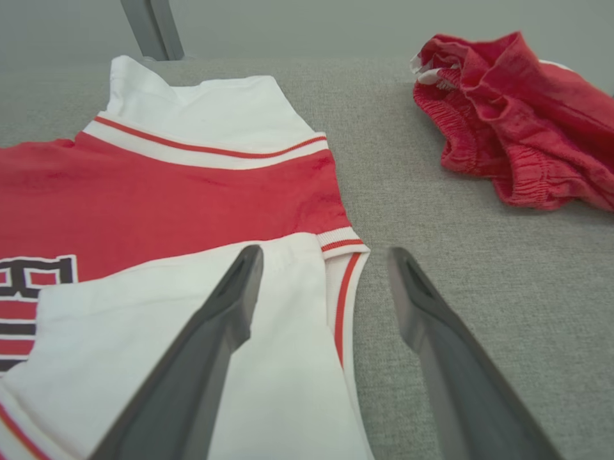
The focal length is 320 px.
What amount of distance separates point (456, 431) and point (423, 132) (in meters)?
0.208

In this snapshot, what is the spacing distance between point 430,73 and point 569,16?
0.589 meters

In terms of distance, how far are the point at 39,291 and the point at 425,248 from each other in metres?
0.195

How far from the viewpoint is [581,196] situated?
0.169m

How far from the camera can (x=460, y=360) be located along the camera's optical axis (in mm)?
67

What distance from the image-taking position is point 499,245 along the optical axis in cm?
17.1

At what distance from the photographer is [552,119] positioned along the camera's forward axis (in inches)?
6.19

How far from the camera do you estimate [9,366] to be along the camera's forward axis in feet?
0.437

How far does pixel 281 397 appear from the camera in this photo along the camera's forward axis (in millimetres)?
124

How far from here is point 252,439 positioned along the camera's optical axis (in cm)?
11.7

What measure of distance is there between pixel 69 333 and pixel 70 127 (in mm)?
164

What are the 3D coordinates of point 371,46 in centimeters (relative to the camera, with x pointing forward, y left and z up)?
(57.6, -12.0, 33.9)

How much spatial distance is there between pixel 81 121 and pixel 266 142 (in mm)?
146

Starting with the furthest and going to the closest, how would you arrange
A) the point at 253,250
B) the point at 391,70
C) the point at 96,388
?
1. the point at 391,70
2. the point at 96,388
3. the point at 253,250

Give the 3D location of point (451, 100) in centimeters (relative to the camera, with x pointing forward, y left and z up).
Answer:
(21.0, -9.8, 8.8)

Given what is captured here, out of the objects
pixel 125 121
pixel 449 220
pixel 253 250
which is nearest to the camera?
pixel 253 250

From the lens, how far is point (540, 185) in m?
0.165

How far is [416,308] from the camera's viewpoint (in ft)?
0.262

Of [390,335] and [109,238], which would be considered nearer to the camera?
[390,335]

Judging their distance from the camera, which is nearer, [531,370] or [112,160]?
[531,370]

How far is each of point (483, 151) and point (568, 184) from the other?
4.8 centimetres

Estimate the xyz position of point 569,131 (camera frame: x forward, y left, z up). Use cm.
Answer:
(16.1, -14.0, 5.2)

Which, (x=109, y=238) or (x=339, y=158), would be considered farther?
(x=339, y=158)
